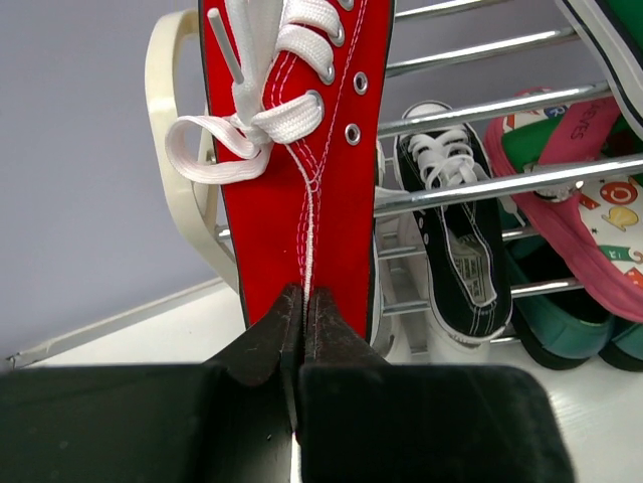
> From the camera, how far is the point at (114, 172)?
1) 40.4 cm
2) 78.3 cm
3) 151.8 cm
1
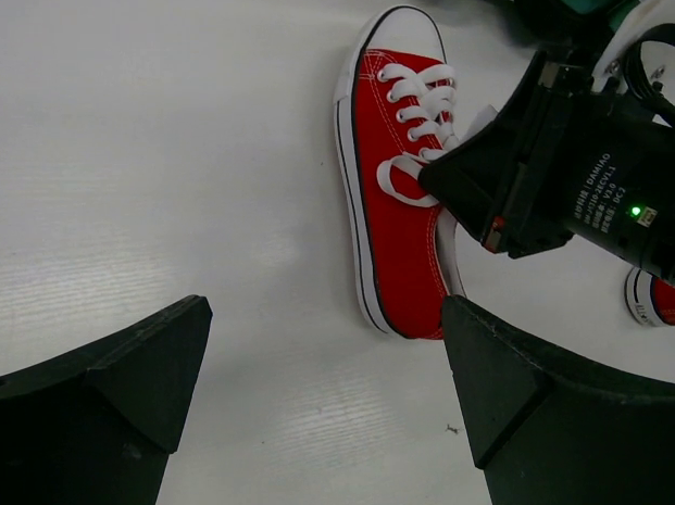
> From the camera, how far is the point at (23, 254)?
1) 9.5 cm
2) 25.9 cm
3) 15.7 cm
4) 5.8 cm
2
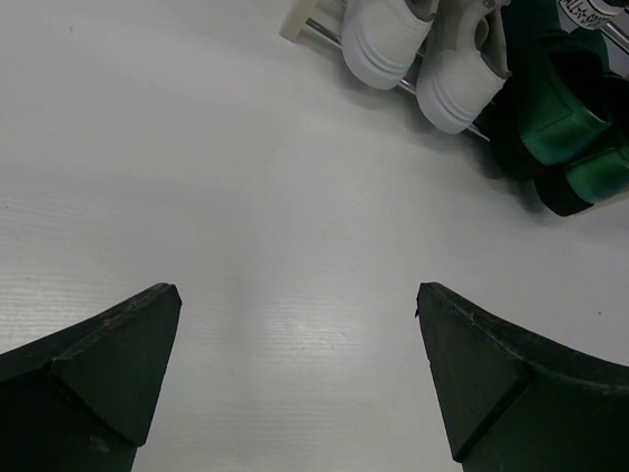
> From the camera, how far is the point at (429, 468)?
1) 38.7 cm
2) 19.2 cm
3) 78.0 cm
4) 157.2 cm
1
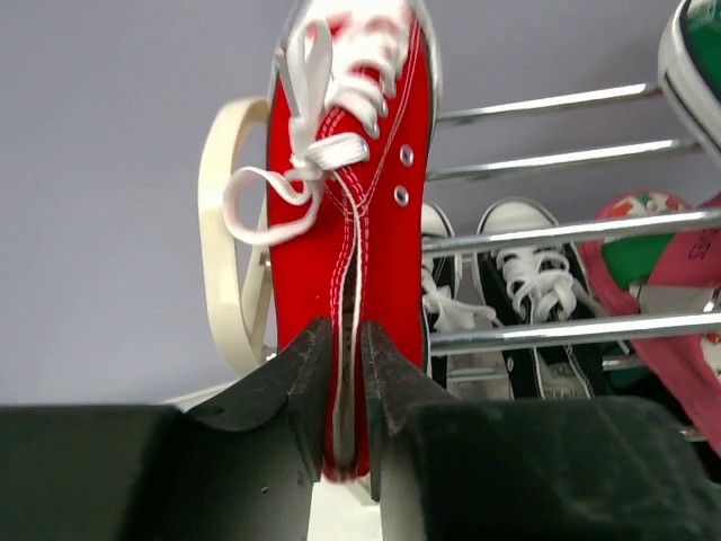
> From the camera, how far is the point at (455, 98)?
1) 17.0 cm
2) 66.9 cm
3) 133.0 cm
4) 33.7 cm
4
